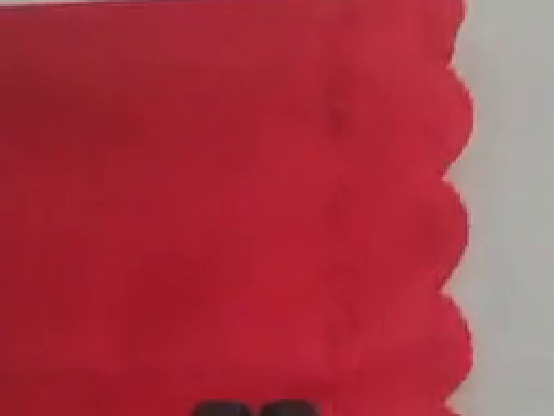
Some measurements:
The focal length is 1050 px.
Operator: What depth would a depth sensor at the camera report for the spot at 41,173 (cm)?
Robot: 33.0 centimeters
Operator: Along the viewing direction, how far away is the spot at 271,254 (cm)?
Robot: 31.2 centimeters
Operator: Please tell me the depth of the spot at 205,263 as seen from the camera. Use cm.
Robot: 31.2 centimeters
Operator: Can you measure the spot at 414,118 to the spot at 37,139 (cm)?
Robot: 12.0 centimeters
